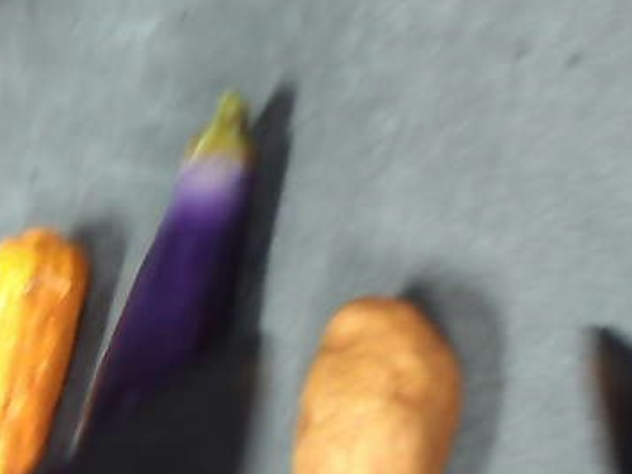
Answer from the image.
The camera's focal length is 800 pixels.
- Suppose the camera were aimed squarely at the eggplant seen at (180, 273). Which way, right or left, should it pan to center the corn cob seen at (15, 360)?
- Left
- To move the eggplant seen at (180, 273) away from the middle of the image, do I slide it left or right?
- Left
- A point further along the ray from the sweet potato seen at (371, 430) past the corn cob seen at (15, 360) lies on which side of the corn cob seen at (15, 360), right or left?
- Left
- If this photo were rotated 180 degrees, which would then sit nearer the top edge, the eggplant seen at (180, 273) or the corn cob seen at (15, 360)?
- The corn cob
